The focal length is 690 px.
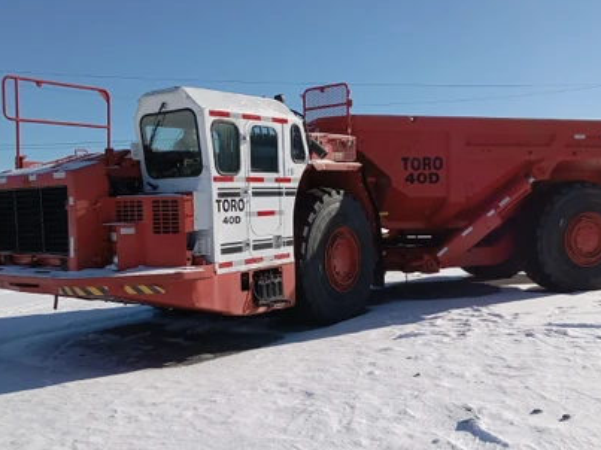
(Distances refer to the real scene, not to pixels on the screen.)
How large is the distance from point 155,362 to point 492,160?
5737 millimetres

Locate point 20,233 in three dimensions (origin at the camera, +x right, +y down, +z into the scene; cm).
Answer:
(-294, 9, 728)

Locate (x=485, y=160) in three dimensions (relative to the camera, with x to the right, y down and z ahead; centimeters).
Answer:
(264, -92, 997)

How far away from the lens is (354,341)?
713 cm

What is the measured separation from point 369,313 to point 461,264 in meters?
2.23

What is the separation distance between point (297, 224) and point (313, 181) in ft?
2.27

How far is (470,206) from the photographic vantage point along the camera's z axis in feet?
33.1

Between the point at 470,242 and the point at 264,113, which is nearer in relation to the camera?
the point at 264,113

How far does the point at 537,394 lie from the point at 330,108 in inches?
212

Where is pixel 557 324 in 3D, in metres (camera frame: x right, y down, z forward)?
(2.72, 1.05, 7.31)

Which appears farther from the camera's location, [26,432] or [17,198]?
[17,198]

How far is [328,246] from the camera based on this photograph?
8279 mm

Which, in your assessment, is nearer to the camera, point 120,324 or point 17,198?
point 17,198

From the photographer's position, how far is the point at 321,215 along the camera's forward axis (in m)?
8.09

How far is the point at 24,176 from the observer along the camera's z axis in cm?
711

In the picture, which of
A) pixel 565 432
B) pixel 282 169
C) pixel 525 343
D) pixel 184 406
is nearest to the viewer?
pixel 565 432

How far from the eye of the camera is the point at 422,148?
31.6 ft

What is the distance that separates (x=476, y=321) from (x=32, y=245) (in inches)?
191

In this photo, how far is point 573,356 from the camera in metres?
5.89

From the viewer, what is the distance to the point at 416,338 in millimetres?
6978

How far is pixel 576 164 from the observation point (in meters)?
10.7

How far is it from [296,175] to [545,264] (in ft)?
13.8

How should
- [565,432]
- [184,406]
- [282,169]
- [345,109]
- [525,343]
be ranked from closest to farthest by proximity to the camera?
[565,432]
[184,406]
[525,343]
[282,169]
[345,109]
